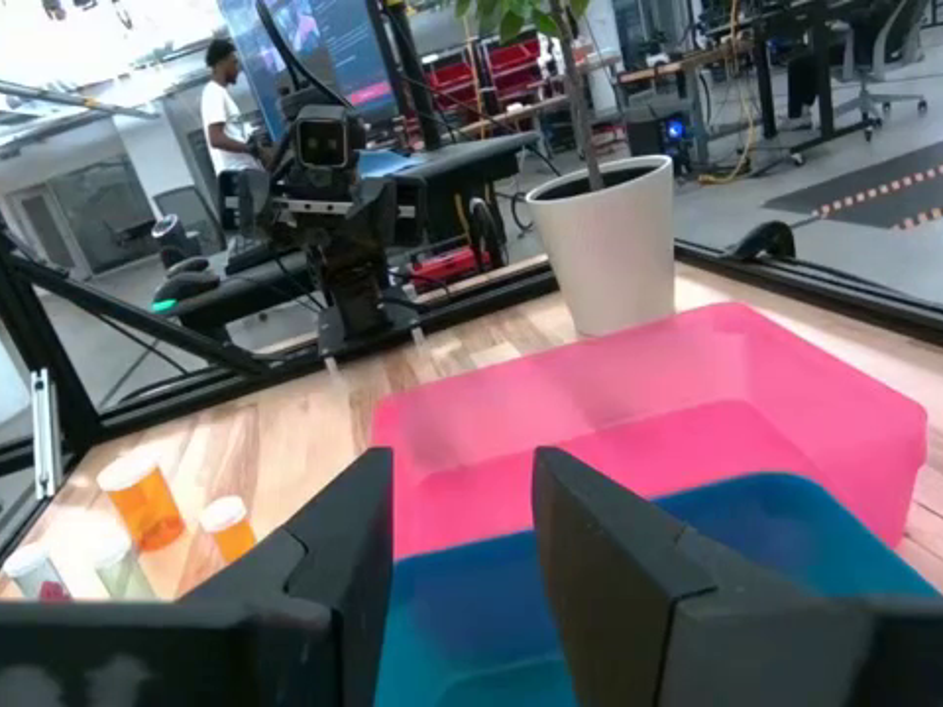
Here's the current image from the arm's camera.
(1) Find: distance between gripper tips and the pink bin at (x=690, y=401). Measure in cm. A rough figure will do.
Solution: 41 cm
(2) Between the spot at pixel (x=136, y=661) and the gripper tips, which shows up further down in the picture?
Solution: the spot at pixel (x=136, y=661)
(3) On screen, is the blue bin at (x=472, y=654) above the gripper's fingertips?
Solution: no
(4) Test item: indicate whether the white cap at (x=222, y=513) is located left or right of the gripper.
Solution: left
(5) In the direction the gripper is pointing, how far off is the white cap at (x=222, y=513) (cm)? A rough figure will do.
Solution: 25 cm
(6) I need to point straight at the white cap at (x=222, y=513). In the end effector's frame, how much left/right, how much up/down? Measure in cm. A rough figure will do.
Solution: left: 12 cm; down: 17 cm
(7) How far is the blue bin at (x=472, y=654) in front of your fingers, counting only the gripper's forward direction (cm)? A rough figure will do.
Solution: 14 cm
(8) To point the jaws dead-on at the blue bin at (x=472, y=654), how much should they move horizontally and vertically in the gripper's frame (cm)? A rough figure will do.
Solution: right: 3 cm; down: 18 cm
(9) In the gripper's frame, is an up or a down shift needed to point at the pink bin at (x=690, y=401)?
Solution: down
